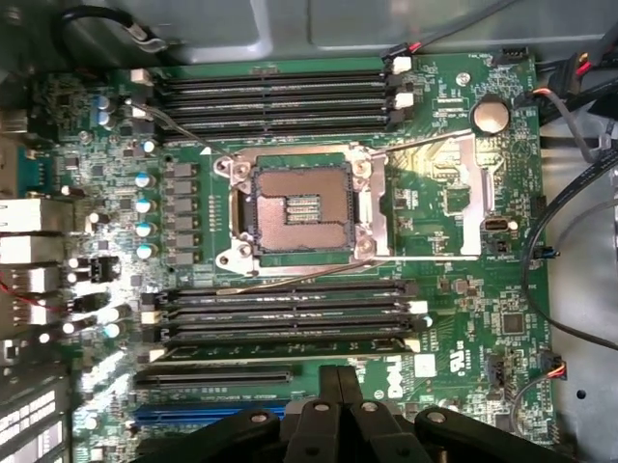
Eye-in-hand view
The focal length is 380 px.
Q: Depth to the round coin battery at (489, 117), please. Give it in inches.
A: 8.7in.
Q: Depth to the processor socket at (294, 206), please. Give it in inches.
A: 8.8in.
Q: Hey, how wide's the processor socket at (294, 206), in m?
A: 0.057m.
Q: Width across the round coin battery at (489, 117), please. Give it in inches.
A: 0.9in.
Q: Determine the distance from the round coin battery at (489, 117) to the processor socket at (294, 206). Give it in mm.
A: 126mm.
